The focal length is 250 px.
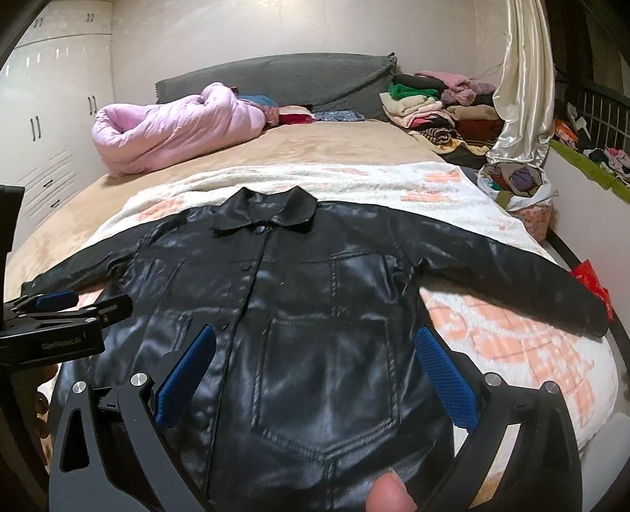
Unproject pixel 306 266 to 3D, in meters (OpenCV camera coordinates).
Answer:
(-0.011, 0.014, 0.342)

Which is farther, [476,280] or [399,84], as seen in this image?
[399,84]

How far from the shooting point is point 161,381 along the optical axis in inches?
2.60

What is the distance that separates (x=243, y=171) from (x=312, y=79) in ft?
5.110

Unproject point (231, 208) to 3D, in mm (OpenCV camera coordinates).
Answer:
(-160, -91, 449)

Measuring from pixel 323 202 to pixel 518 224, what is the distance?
0.448 meters

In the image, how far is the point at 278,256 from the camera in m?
0.363

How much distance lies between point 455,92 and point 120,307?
194.8 centimetres

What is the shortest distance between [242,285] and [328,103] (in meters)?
1.933

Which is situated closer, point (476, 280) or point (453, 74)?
point (476, 280)

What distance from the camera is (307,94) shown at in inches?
67.46

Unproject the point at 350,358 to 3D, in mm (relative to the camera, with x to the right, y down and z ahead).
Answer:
(34, 98, 219)

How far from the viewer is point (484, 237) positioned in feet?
1.094

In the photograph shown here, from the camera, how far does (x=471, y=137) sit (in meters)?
1.340

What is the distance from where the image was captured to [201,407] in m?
0.178

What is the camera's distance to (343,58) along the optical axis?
5.171ft

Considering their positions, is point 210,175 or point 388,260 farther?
point 210,175

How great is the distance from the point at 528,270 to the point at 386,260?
0.233 metres

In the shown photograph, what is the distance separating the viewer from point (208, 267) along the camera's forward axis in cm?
34.7

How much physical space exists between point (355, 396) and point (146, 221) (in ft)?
1.889

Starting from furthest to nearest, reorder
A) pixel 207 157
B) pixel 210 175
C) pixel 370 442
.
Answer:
pixel 207 157 > pixel 210 175 > pixel 370 442

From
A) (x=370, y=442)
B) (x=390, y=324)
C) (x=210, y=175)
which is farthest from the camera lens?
(x=210, y=175)

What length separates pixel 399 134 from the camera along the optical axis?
125.1cm
